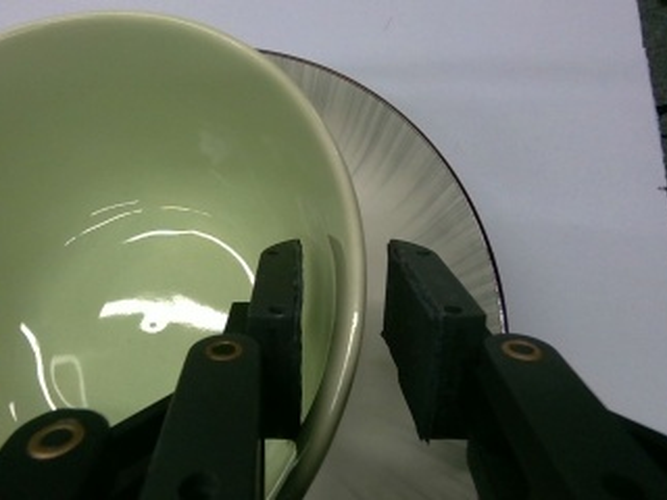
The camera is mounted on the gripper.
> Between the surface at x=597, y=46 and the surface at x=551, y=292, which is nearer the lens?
The surface at x=551, y=292.
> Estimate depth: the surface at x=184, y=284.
124 millimetres.
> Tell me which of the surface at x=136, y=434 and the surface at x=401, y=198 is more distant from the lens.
The surface at x=401, y=198.
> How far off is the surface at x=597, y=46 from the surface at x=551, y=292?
94 millimetres.
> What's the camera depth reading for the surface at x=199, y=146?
121 millimetres.
